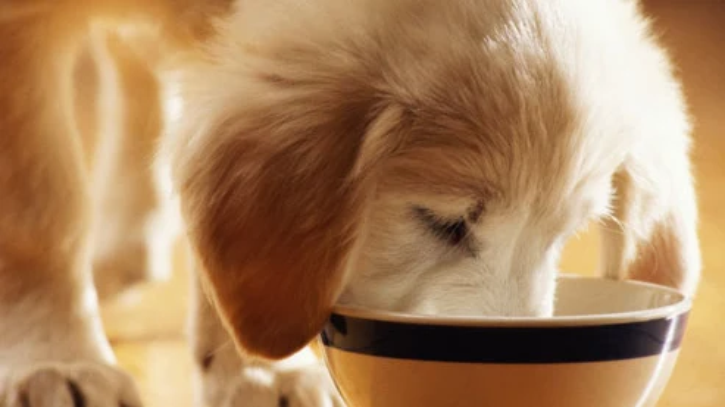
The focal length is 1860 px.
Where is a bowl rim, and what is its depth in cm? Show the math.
Location: (533, 321)
Endpoints: (333, 312), (691, 306)
Span in pixels = √((691 - 333)² + (312 - 306)²) = 358 px
Physical span ≈ 16.0 cm
Distance = focal length × physical span / span in pixels = 1860 × 16.0 / 358 = 83.1 cm
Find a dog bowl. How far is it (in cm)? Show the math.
Location: (515, 353)
Endpoints: (330, 365), (680, 338)
Span in pixels = √((680 - 330)² + (365 - 338)²) = 351 px
Physical span ≈ 15.2 cm
Distance = focal length × physical span / span in pixels = 1860 × 15.2 / 351 = 80.5 cm
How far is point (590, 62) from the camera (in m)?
0.882
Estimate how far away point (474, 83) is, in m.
0.872
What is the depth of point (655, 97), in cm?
96.9
